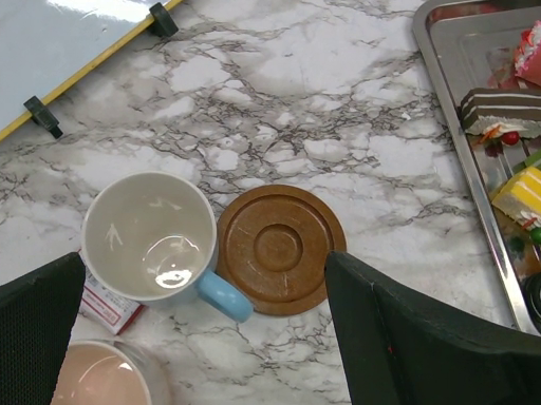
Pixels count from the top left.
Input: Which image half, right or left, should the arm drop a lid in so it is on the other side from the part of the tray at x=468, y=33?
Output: Left.
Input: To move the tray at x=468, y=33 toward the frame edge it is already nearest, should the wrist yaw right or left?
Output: Left.
